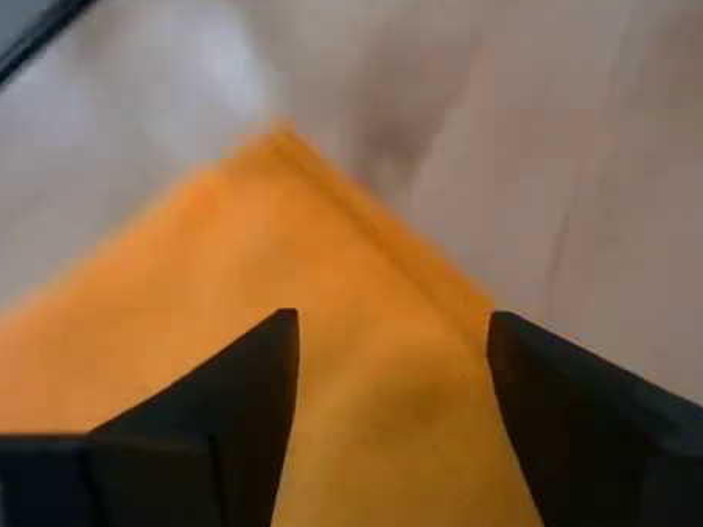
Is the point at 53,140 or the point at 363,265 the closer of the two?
the point at 363,265

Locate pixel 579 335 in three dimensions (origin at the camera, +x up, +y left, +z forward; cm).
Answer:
(-1.8, -5.8, 12.9)

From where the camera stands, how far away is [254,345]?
3.61 inches

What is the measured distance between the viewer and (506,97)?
0.183 metres

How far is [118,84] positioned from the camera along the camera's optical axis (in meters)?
0.247

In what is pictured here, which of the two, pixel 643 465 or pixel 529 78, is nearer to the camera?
pixel 643 465

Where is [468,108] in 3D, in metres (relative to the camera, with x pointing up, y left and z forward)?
(0.057, -0.043, 0.184)

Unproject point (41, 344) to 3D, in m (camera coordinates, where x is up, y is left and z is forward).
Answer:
(-0.026, 0.100, 0.161)

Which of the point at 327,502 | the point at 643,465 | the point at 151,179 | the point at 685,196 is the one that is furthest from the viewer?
the point at 151,179

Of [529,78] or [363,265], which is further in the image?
[529,78]

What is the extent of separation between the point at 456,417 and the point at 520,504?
0.023 m

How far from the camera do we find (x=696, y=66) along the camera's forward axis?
172 mm

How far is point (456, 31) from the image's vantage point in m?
0.211

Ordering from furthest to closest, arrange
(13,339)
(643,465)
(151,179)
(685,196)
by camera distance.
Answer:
1. (151,179)
2. (13,339)
3. (685,196)
4. (643,465)

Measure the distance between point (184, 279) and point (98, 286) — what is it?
3.2 cm

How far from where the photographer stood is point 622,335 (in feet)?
0.416

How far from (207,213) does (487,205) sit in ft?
0.311

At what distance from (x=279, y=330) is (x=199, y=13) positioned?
0.232 metres

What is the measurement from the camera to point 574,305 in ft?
0.440

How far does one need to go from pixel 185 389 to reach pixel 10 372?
12.1 centimetres

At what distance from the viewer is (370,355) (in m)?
0.134

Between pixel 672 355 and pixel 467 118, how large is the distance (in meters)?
0.102

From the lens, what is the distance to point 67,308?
16.6 centimetres
